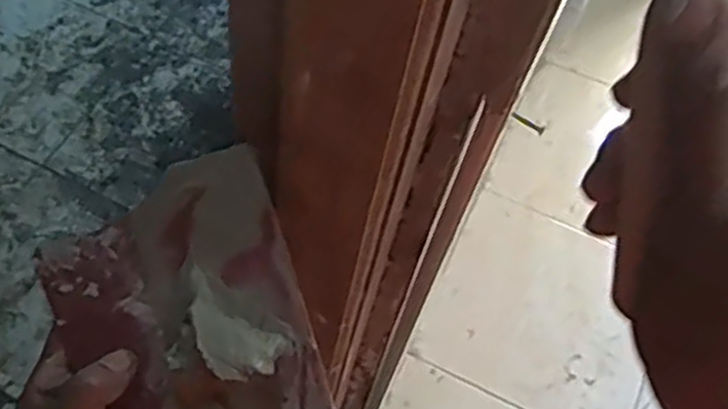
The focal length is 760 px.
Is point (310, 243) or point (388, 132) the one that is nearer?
point (388, 132)

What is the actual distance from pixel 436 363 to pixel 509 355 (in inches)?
6.09

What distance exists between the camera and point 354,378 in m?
0.766

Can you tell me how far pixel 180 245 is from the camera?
1.355ft

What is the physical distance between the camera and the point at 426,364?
63.96 inches

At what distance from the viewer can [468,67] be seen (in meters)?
0.381

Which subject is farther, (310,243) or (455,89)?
(310,243)

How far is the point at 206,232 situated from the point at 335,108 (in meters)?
0.103

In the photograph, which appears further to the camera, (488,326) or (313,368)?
(488,326)

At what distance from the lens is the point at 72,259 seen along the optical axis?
16.00 inches

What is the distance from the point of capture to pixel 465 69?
0.383 meters

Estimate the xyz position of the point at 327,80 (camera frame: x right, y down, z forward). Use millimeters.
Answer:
(-18, -58, 357)

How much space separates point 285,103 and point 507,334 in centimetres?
135.2

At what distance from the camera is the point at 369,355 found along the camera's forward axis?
0.702 m

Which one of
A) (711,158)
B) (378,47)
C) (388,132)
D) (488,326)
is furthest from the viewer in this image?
(488,326)

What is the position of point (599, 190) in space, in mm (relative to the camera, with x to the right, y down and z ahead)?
(80, -5, 274)

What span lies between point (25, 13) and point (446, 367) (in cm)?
139.6

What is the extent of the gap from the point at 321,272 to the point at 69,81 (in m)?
1.562

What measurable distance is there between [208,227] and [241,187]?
0.028 m

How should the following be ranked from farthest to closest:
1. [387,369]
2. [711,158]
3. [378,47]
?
[387,369] > [378,47] > [711,158]

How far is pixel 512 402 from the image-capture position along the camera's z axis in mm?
1621

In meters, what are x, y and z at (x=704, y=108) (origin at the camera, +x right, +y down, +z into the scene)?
(0.089, -0.025, 0.211)

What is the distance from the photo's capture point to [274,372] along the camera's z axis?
39.7 cm
